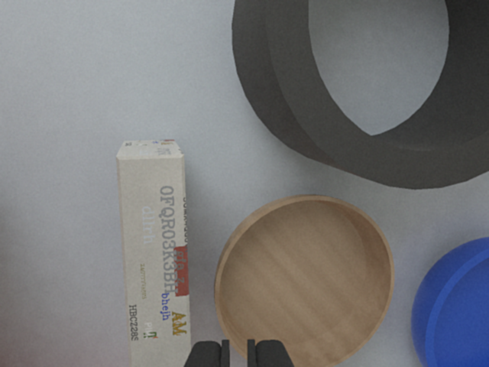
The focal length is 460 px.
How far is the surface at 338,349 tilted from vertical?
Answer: 8°
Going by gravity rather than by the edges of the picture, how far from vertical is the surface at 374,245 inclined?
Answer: 14°
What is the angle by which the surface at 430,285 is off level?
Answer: 81°
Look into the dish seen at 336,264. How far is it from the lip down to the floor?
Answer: 1.4 cm
